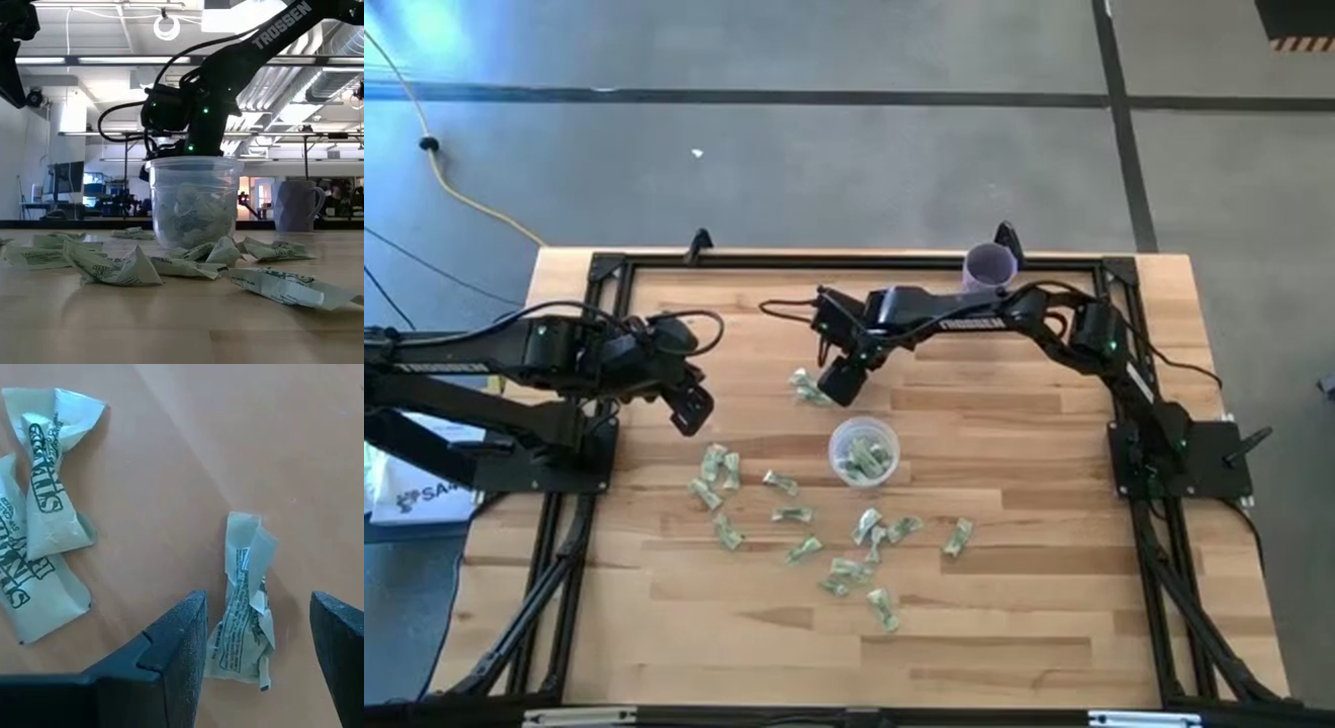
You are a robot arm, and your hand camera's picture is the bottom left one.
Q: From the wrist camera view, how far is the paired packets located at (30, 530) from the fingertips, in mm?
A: 79 mm
